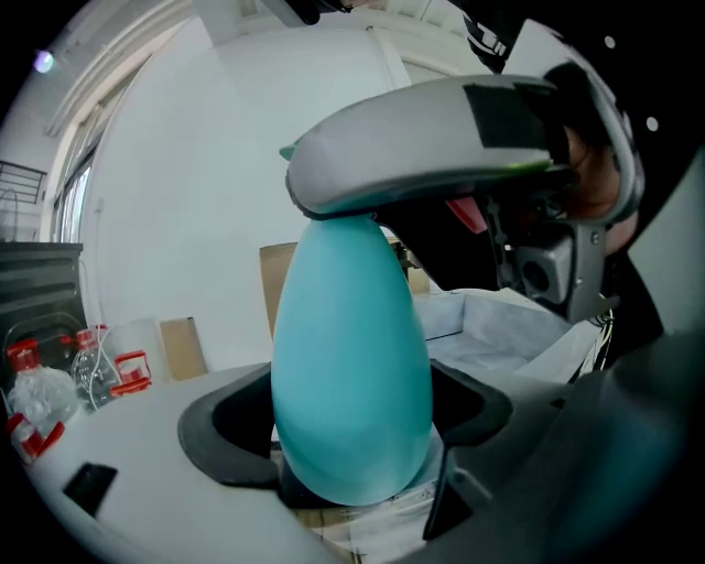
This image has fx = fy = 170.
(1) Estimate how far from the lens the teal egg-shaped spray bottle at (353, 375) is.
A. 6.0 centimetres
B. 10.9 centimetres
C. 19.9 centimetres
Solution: A
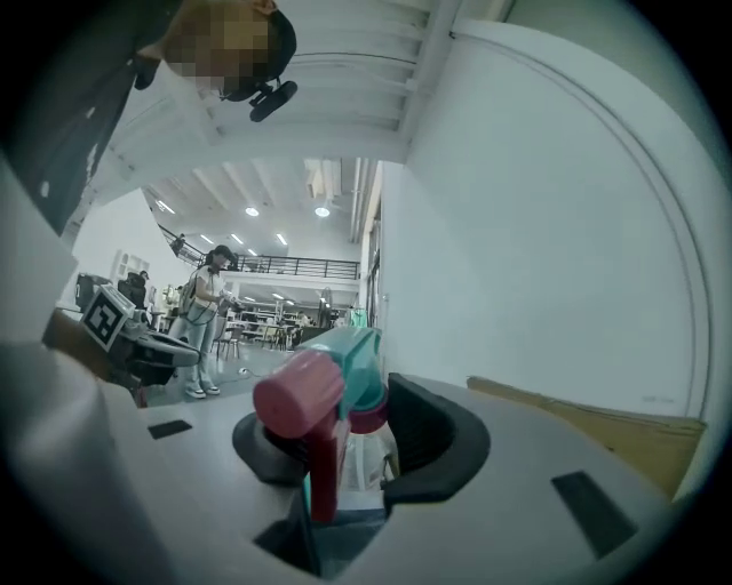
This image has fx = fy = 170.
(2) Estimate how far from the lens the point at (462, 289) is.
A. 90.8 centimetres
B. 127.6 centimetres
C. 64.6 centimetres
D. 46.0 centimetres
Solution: C
